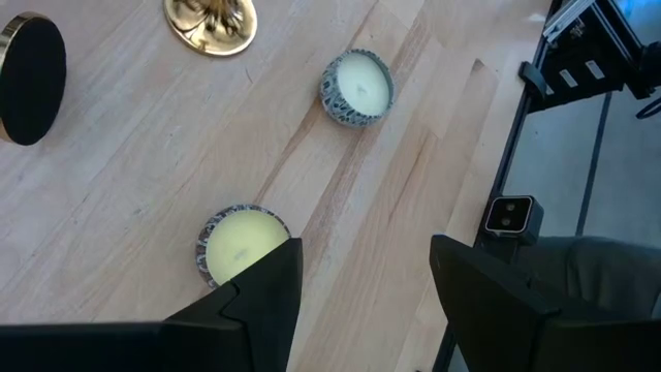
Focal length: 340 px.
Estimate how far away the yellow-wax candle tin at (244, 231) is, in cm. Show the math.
Real size ≈ 5.6 cm
Edge pixels: (197, 264), (272, 212)
Size in pixels = √((272 − 197)² + (264 − 212)²) = 91 px
Depth = focal length × real size ÷ size in pixels = 340 × 5.6 ÷ 91 = 20.9 cm
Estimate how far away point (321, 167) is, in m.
0.289
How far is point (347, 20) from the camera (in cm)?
32.0
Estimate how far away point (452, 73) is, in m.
0.386
